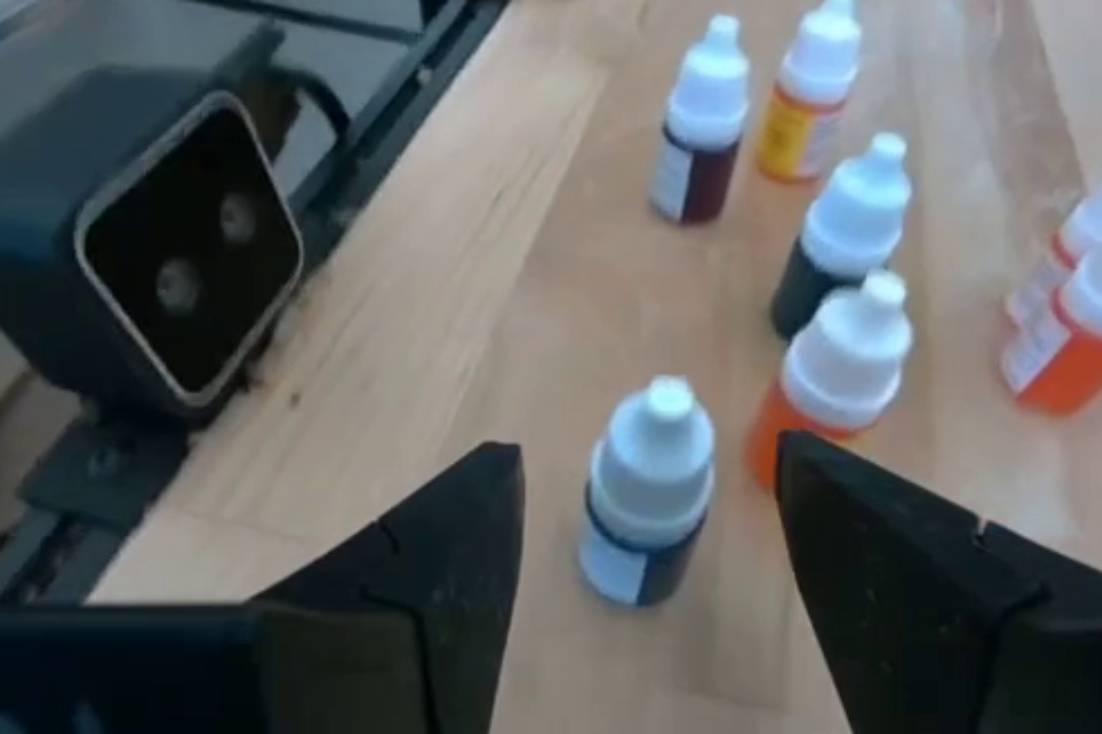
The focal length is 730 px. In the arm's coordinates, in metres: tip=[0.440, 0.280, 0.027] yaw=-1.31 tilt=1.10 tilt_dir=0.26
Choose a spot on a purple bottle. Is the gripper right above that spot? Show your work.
Purple bottle: pixel (645, 494)
Where the gripper would land: (652, 456)
Gap right in the image ≈ -0.002 m
Gap up in the image ≈ -0.011 m
Image right, in the arm's axes = (cos(yaw), sin(yaw)) = (cos(-1.31), sin(-1.31)) = (0.258, -0.966)
Image up, in the arm's axes = (-sin(yaw), cos(yaw)) = (0.966, 0.258)
Move = gap right · image right + gap up · image up = -0.002 · (0.258, -0.966) + (-0.011) · (0.966, 0.258) = (-0.011, -0.001) m
New position = tip + move = (0.440, 0.280) + (-0.011, -0.001) = (0.429, 0.279) m
Distance to move = √((-0.011)² + (-0.001)²) = 0.011 m
Lined up (within 0.02 m)? 0.011 < 0.02, so yes
